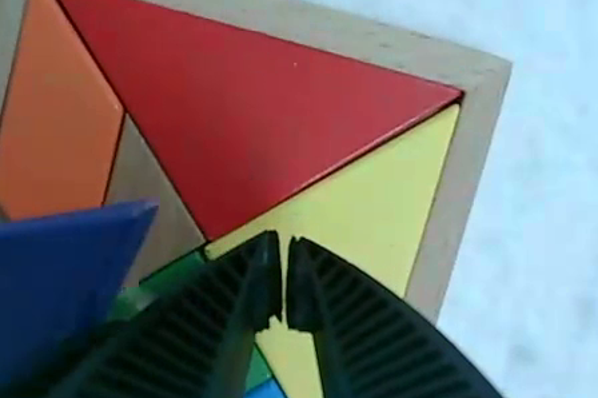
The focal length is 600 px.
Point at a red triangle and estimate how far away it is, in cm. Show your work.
Position in the image: (246, 114)
Opposite edges: (202, 229), (257, 32)
Apparent span = sqrt((257 - 202)^2 + (229 - 32)^2) = 205 px
Actual span: about 4.6 cm
Distance = focal length * actual span / apparent span = 600 * 4.6 / 205 = 13.5 cm
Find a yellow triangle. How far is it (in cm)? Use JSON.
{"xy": [365, 213], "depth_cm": 13.9}
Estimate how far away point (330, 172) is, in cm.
13.9
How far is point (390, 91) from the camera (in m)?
0.14
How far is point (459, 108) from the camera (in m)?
0.14
